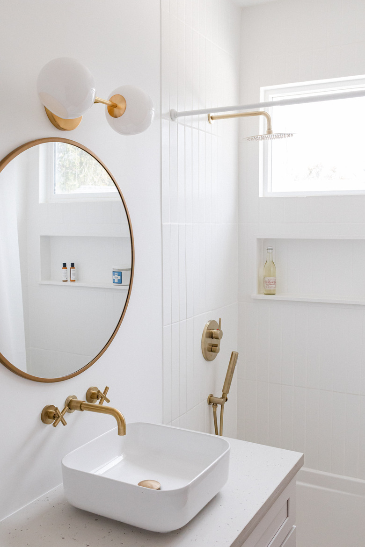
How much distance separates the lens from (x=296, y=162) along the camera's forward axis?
95.5 inches

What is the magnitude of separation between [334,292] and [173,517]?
5.00 ft

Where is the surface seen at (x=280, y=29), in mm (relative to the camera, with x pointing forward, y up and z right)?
(2309, 1184, 475)

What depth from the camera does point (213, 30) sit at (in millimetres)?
2137

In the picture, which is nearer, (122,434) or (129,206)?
(122,434)

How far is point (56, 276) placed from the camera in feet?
4.15

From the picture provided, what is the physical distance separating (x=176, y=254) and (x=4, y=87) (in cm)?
93

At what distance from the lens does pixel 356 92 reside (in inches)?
57.6

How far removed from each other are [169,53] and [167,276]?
83cm

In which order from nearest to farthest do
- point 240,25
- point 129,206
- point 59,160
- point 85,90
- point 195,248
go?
point 85,90
point 59,160
point 129,206
point 195,248
point 240,25

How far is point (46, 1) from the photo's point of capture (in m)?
1.20

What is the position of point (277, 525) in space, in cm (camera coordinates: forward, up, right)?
(143, -76, 29)

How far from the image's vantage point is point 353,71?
7.06ft

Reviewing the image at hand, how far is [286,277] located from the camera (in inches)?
95.9

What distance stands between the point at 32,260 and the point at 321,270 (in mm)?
1563

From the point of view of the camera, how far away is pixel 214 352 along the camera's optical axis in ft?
7.01

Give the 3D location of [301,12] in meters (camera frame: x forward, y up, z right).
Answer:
(2.25, 1.23, 0.56)

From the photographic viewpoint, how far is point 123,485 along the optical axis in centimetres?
110

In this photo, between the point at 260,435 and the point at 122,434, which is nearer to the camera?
the point at 122,434

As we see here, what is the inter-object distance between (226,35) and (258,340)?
151 cm

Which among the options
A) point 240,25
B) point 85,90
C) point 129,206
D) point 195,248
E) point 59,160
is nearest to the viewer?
point 85,90

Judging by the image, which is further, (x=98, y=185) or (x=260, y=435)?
(x=260, y=435)

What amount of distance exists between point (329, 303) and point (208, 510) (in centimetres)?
131
